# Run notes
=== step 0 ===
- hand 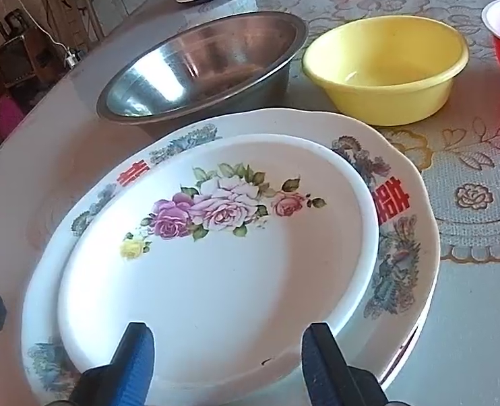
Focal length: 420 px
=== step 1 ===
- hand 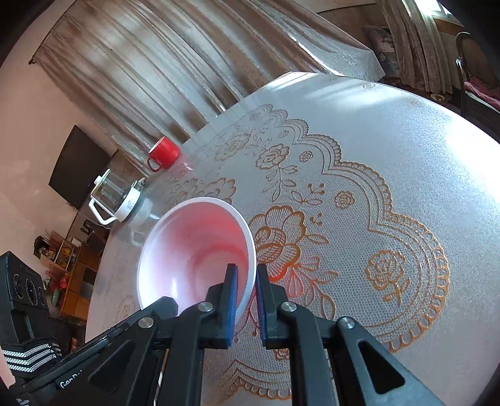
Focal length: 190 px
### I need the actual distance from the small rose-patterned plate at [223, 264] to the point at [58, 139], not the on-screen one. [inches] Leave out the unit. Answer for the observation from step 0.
12.6

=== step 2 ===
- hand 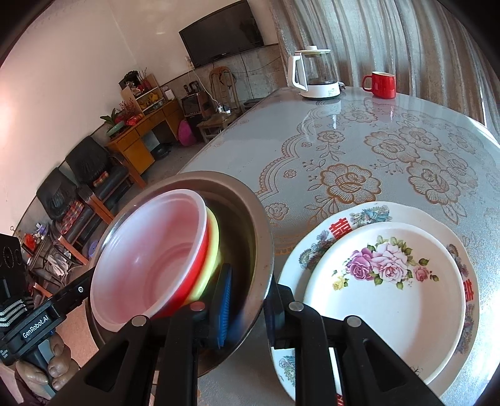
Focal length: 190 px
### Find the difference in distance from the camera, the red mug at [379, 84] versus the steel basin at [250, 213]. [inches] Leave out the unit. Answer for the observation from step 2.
10.3

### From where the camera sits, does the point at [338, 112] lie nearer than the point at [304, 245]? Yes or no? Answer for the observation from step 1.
No.

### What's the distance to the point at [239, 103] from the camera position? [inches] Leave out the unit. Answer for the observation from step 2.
77.0

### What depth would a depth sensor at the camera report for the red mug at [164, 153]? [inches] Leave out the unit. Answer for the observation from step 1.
21.9

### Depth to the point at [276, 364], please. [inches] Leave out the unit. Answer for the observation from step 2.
3.9

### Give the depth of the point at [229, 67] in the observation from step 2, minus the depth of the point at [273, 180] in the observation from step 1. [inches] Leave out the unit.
56.3

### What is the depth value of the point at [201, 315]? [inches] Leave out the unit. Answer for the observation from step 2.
2.8

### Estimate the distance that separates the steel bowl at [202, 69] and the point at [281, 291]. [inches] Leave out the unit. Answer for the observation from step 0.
9.6

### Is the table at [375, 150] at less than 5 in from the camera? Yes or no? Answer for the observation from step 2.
No.

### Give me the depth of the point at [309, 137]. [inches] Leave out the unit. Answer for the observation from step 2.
13.5

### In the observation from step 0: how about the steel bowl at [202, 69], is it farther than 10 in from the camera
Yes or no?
Yes.

